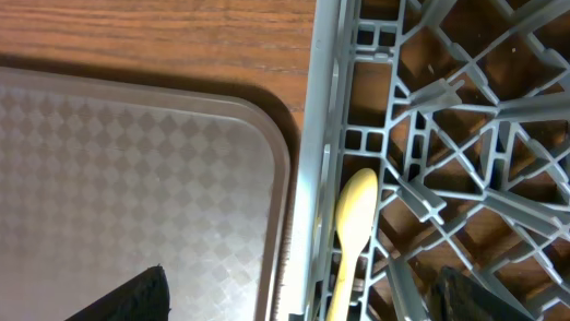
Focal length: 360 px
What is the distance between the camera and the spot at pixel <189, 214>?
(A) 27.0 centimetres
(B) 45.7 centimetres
A

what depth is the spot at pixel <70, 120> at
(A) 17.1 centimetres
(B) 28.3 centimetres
B

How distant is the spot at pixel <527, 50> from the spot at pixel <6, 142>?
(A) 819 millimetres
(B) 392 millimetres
B

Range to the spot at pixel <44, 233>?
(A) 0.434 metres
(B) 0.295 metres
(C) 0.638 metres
B

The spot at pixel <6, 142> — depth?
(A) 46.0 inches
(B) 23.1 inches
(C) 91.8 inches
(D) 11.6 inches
D

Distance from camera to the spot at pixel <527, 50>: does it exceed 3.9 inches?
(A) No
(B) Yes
B

